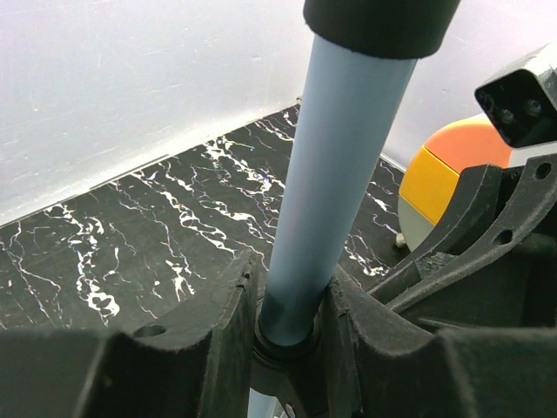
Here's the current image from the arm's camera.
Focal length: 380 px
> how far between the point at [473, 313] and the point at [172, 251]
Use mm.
425
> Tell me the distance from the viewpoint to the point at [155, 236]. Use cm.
52.1
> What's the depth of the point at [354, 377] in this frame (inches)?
2.4
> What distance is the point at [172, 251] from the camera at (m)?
0.508
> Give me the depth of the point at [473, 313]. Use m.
0.142
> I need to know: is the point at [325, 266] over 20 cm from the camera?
No.
